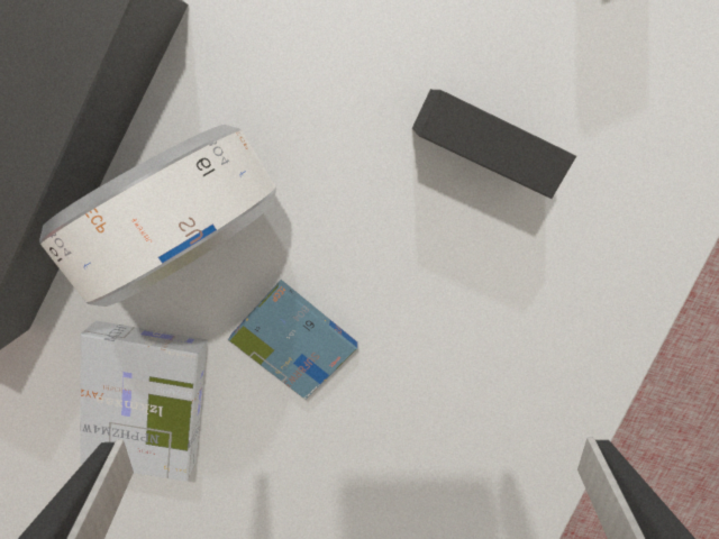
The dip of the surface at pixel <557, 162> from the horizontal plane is 0 degrees.
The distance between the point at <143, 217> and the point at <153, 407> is 0.139 metres.
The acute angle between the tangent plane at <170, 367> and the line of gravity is 90 degrees.
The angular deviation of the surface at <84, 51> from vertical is 90 degrees.
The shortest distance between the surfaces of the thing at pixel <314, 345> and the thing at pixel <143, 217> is 0.038 metres.
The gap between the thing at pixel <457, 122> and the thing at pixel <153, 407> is 0.148 metres.
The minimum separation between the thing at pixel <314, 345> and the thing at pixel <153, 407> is 0.013 metres.
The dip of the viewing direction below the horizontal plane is 71 degrees.
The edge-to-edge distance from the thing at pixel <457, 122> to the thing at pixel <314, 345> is 0.096 metres.
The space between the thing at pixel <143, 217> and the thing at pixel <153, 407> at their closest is 0.042 metres.
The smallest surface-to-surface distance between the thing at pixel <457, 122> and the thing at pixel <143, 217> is 0.059 metres.
